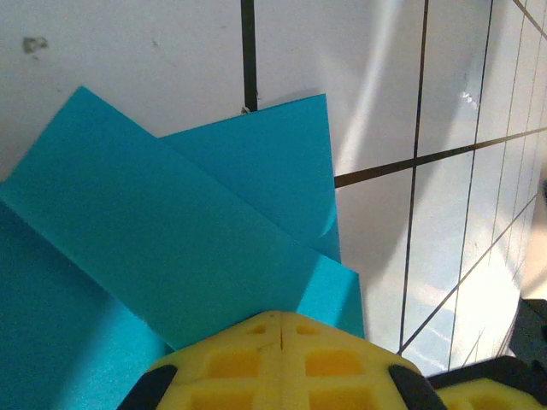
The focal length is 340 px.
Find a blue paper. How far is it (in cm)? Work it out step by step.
Position in the image: (162, 235)
Endpoints: (139, 316), (232, 193)
Size in the image = √((232 - 139)² + (316 - 193)²) = 154 px
True size ≈ 3.1 cm
Depth = focal length · true size / size in the image = 340 · 3.1 / 154 = 6.8 cm
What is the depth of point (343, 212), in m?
0.115
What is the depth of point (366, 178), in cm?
12.4
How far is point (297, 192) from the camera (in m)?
0.092
